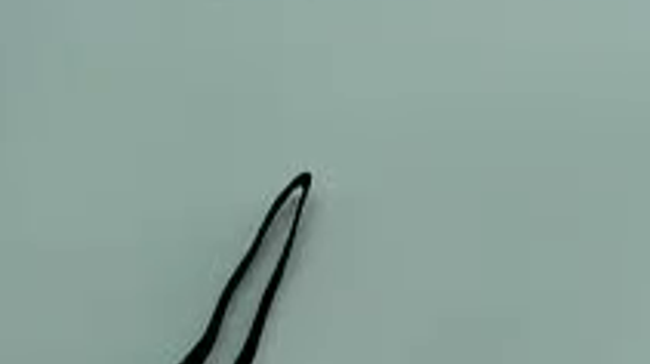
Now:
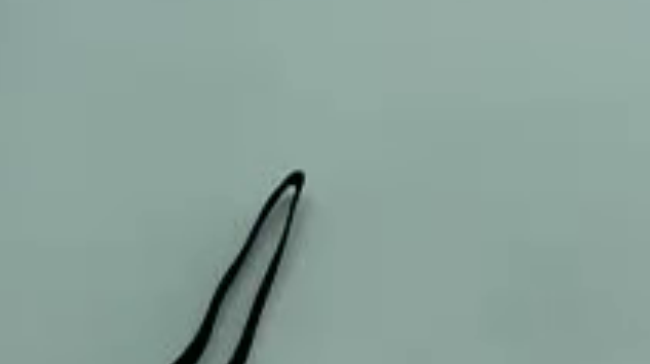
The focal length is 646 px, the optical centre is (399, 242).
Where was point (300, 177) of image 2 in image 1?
[308, 178]
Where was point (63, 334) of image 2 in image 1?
[70, 334]
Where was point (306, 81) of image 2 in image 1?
[314, 83]
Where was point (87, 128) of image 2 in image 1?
[96, 129]
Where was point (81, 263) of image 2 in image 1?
[89, 264]
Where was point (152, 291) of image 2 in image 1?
[159, 291]
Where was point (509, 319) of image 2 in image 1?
[515, 319]
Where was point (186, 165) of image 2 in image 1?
[194, 166]
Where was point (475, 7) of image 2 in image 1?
[484, 8]
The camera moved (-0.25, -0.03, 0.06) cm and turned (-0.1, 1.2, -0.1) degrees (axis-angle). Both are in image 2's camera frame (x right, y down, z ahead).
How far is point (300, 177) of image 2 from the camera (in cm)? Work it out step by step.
In image 1: (308, 178)
Lens distortion: small
Without the rotation = (308, 178) rotated by (0.1, -1.2, 0.1) degrees = (294, 176)
Shift in x = 294 - 300 = -6 px, too small to triangulate
Depth by eye ~ 22.0 cm
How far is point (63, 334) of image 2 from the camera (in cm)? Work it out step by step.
In image 1: (70, 334)
Lens distortion: too large to triangulate
Depth by eye ~ 17.4 cm
